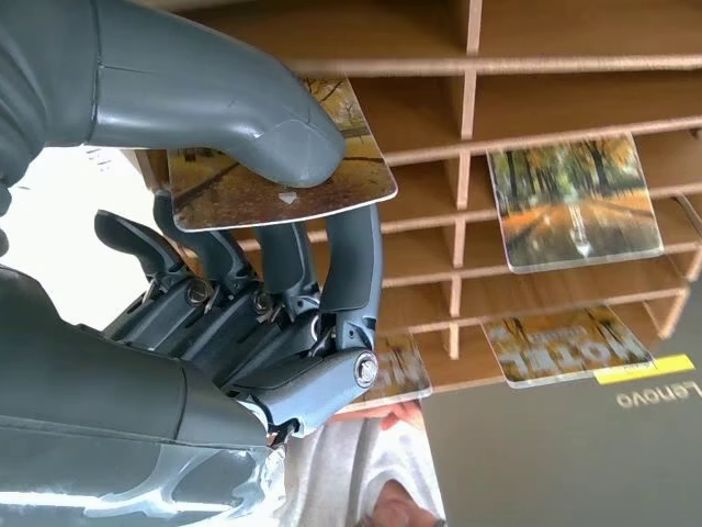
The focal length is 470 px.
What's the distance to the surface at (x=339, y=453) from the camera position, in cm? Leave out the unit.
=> 69.1
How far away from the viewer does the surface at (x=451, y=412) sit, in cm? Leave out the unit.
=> 37.3
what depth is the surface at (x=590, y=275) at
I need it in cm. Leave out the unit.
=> 21.6
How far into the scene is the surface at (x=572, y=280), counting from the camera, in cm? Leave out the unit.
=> 21.5
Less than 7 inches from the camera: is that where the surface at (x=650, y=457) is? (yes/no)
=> No.
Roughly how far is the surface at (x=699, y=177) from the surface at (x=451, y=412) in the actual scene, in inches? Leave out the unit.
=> 10.0
